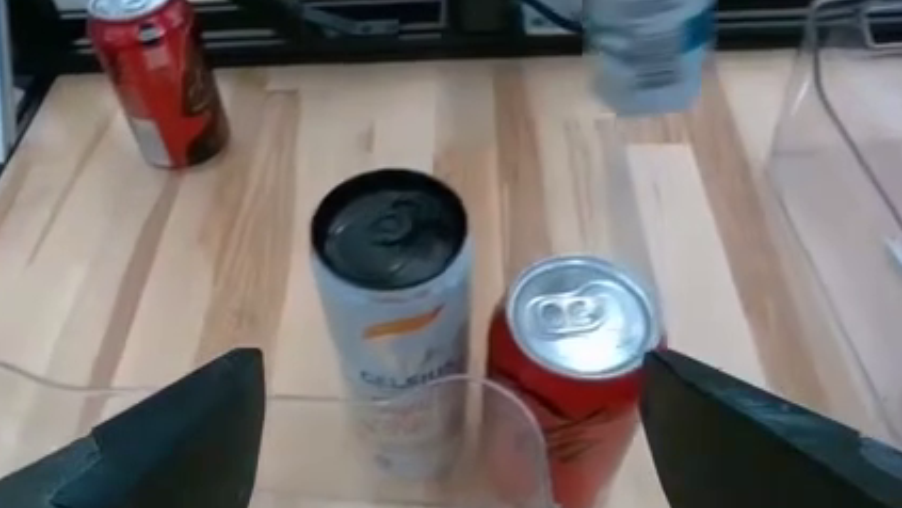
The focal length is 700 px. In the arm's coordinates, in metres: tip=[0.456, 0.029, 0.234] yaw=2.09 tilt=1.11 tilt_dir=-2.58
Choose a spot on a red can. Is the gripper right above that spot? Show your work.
Red can: pixel (574, 376)
Where the gripper would land: below the picture
Gap right in the picture ≈ 0.043 m
Gap up in the picture ≈ 0.071 m
Picture right, in the arm's axes = (cos(yaw), sin(yaw)) = (cos(2.09), sin(2.09)) = (-0.496, 0.868)
Picture up, in the arm's axes = (-sin(yaw), cos(yaw)) = (-0.868, -0.496)
Move = gap right × picture right + gap up × picture up = 0.043 × (-0.496, 0.868) + 0.071 × (-0.868, -0.496) = (-0.083, 0.002) m
Goal = tip + move = (0.456, 0.029) + (-0.083, 0.002) = (0.373, 0.031) m
Length of the move = √((-0.083)² + 0.002²) = 0.083 m
Lined up (within 0.02 m)? 0.083 ≥ 0.02, so no
